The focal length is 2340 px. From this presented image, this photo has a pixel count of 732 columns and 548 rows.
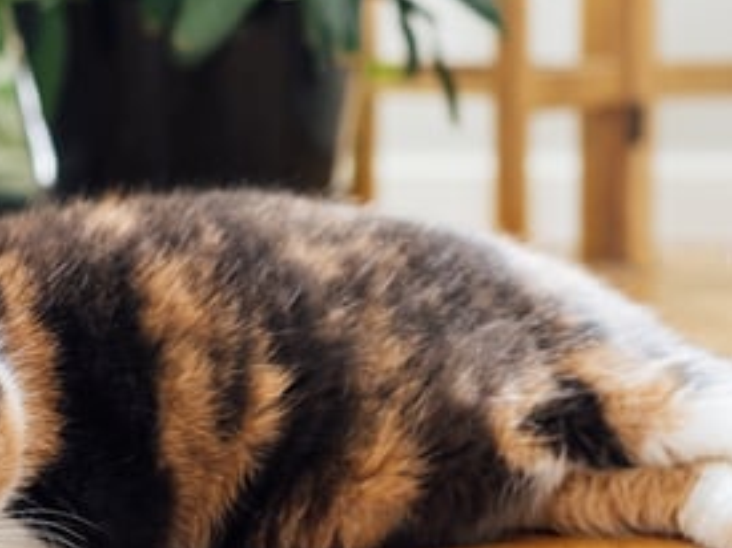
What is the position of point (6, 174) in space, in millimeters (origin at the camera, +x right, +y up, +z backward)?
(-567, 158, -3687)

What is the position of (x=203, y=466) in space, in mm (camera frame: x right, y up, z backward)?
(-114, -136, -1643)

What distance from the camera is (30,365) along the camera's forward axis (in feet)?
5.26

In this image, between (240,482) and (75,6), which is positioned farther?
(75,6)

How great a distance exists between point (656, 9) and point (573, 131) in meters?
0.41

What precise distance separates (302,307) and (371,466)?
13cm

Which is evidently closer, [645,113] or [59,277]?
[59,277]

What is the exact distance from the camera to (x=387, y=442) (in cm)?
167

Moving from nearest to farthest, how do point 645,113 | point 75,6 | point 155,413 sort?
1. point 155,413
2. point 75,6
3. point 645,113

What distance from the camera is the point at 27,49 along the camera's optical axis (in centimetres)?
296

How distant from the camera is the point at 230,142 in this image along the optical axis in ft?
9.70

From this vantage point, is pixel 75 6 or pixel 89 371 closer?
pixel 89 371

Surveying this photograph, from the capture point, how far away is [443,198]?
4.25 meters

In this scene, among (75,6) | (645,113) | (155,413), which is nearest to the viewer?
(155,413)

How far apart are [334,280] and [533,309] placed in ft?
0.54

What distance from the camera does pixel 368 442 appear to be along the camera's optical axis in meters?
1.67

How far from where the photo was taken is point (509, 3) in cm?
354

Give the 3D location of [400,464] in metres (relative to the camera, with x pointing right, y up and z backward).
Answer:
(0.02, -0.14, -1.69)

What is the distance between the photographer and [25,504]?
160 cm

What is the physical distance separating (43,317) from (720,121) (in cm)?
282

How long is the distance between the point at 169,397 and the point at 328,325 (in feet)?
0.46

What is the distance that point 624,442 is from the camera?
178cm

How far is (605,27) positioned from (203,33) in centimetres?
125
